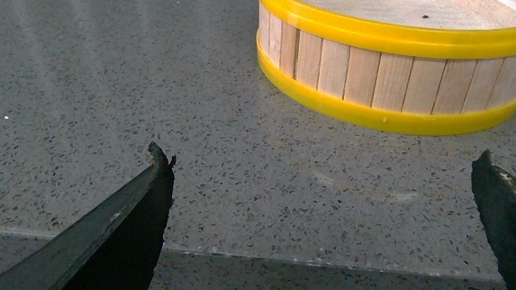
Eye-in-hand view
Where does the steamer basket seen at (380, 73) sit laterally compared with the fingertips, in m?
0.044 to the right
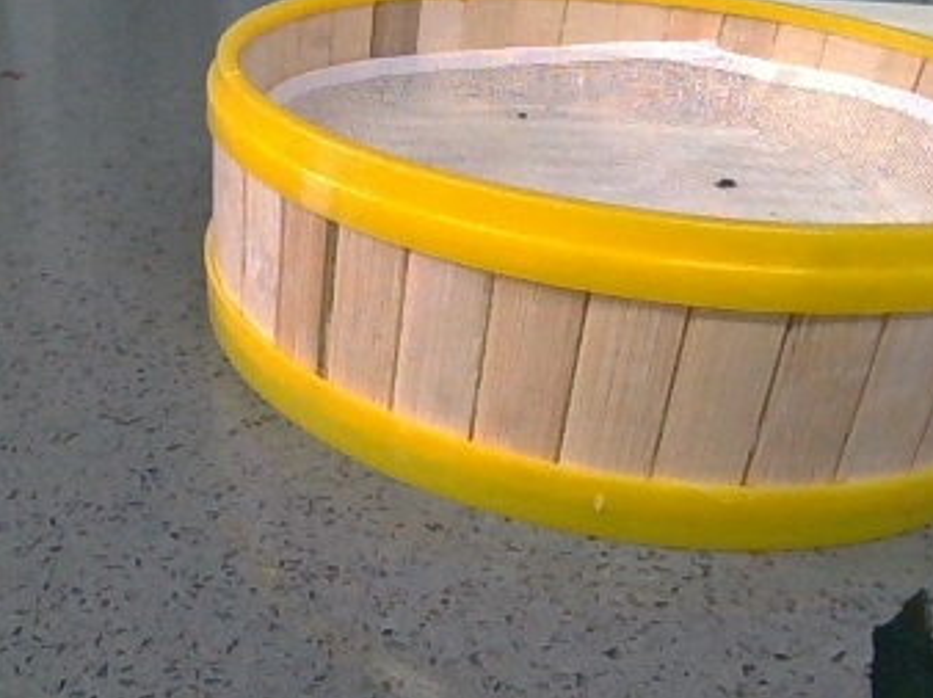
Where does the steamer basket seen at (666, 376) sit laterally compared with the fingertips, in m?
0.057 to the right
